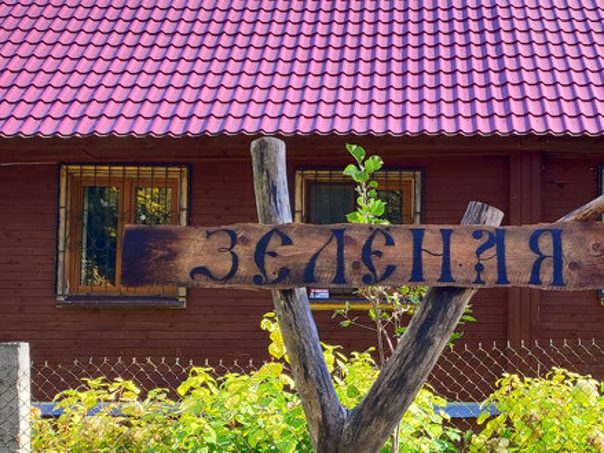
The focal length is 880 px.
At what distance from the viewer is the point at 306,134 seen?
9284 millimetres

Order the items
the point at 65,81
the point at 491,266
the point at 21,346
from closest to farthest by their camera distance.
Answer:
the point at 491,266 → the point at 21,346 → the point at 65,81

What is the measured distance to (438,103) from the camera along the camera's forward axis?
9.77 meters

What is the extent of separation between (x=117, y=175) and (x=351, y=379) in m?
5.15

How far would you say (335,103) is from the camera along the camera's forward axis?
9.90 metres

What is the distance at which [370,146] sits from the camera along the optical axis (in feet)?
31.8

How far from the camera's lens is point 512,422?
6.81 metres

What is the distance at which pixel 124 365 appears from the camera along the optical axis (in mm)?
9862

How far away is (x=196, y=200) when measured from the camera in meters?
10.2

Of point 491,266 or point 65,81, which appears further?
point 65,81

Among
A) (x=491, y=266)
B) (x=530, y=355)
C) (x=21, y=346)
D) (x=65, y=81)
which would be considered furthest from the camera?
(x=65, y=81)

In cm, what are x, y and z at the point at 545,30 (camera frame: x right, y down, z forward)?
(307, -247, 1105)

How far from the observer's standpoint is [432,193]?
32.2 ft

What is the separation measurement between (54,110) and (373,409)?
822 centimetres

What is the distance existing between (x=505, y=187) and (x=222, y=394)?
458 cm

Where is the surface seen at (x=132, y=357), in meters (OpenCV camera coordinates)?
(-1.79, 1.42, 9.91)

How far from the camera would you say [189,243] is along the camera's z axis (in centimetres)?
274

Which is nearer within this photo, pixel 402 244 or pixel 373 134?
pixel 402 244

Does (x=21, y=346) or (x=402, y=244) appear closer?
(x=402, y=244)

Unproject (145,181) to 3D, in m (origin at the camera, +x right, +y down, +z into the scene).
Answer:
(-1.70, -0.48, 10.42)

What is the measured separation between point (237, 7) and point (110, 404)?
6.80 metres

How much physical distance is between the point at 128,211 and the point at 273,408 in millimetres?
4571

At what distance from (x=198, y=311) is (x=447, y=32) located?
184 inches
